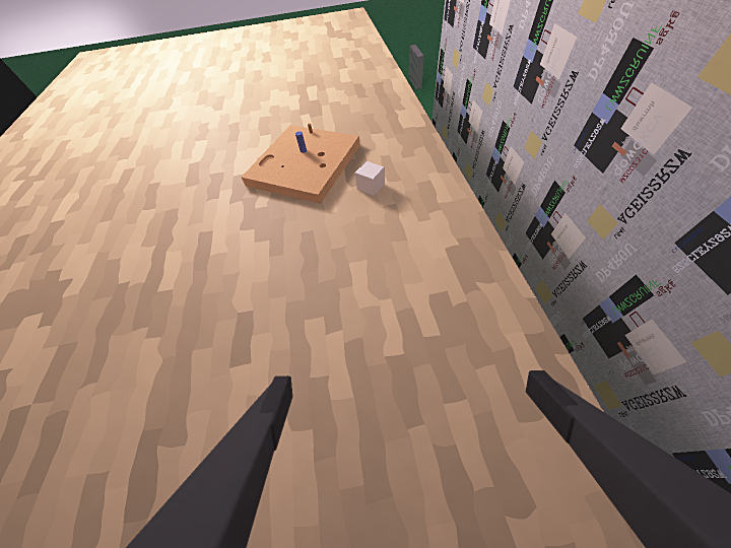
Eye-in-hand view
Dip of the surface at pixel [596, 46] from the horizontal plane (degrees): 90
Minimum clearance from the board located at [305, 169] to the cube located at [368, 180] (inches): 1.6
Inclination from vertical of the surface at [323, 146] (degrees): 90
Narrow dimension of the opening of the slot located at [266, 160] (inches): 0.7
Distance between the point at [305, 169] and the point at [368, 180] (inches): 4.3
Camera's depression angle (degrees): 56
